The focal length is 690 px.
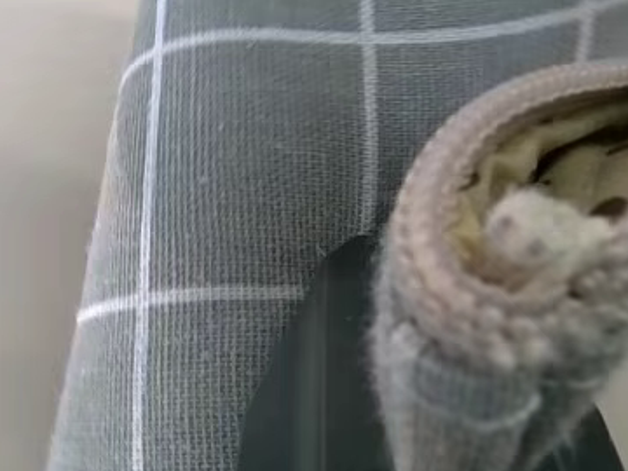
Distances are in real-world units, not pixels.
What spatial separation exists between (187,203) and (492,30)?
0.157 ft

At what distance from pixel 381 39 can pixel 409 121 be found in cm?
1.4

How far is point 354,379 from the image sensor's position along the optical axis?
2.54 inches

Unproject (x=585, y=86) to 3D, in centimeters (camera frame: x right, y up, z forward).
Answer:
(2.6, 1.4, 6.4)

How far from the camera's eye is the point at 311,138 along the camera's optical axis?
0.312ft

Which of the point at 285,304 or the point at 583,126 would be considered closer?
the point at 583,126

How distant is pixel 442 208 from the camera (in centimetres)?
5.9

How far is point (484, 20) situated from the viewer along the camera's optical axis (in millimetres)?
94

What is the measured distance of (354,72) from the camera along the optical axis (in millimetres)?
97

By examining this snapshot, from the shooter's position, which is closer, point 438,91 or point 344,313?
point 344,313

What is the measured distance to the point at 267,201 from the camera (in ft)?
0.304

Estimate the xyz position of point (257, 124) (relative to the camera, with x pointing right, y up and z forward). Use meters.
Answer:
(-0.008, 0.015, 0.095)

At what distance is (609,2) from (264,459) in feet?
0.227

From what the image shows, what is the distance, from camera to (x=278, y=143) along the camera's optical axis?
95 mm

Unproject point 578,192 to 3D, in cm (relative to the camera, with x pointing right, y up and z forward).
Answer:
(2.4, 0.4, 6.3)

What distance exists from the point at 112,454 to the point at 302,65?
0.191 ft

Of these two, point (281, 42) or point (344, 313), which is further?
point (281, 42)

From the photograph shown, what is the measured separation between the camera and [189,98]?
9.8 cm

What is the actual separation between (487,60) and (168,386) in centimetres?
6.0

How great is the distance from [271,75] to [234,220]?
0.022 metres

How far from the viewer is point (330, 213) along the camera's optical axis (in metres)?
0.093
